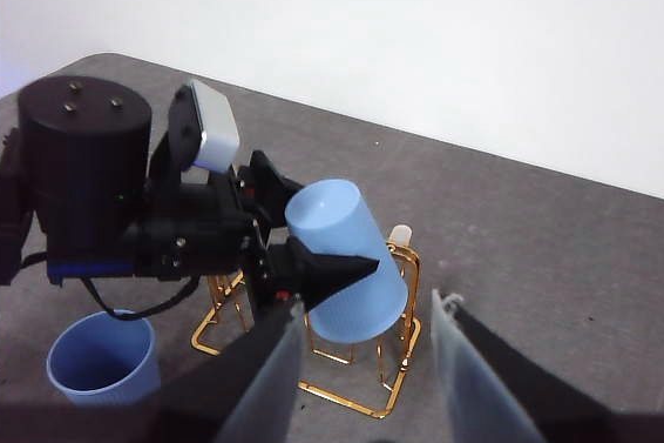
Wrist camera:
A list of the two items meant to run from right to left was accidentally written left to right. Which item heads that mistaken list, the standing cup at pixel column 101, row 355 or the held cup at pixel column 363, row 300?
the standing cup
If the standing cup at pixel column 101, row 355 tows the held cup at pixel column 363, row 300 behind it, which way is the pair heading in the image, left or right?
left
